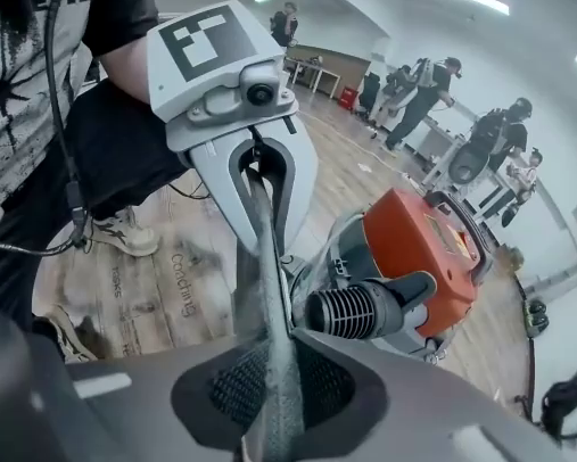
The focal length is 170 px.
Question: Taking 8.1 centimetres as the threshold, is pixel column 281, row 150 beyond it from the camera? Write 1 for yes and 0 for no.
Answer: 1

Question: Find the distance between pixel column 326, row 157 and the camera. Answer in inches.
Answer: Roughly 49.3 inches.

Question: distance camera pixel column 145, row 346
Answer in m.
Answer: Around 0.303 metres.

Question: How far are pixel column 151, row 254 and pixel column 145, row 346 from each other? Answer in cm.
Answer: Just about 27.3 centimetres.

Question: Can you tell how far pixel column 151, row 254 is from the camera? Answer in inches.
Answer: 17.8 inches.

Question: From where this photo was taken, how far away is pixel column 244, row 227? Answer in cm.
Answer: About 13.0 centimetres.

